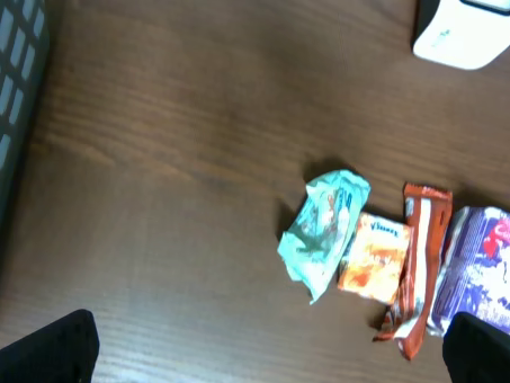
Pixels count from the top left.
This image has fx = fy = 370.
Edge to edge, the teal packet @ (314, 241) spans 5 cm.
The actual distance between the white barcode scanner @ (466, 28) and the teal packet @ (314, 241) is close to 25 cm.
